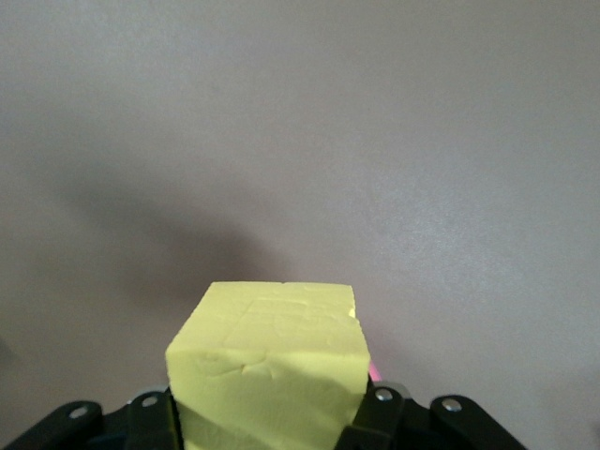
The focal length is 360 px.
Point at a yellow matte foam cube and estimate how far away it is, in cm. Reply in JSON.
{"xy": [267, 360], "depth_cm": 10.2}
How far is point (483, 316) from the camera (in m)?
0.28
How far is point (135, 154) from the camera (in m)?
0.26
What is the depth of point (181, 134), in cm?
26.3
